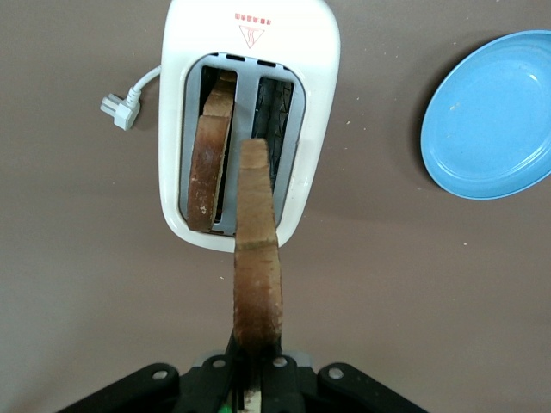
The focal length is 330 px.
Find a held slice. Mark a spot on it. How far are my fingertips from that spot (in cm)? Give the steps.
Where the fingertips would meet: at (257, 336), depth ≈ 16.4 cm
Held slice: at (256, 258), depth ≈ 12.3 cm
Forward = object depth - fingertip depth = 12.3 - 16.4 = -4.1 cm
Right of the fingertips ≈ 0.2 cm
Down from the fingertips ≈ -4.4 cm
Straight-line distance = √(forward² + right² + down²) = √((-4.1)² + 0.2² + (-4.4)²) = 6.0 cm
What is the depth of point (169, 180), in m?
0.266
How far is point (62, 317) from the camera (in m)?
0.567
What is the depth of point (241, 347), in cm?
12.8
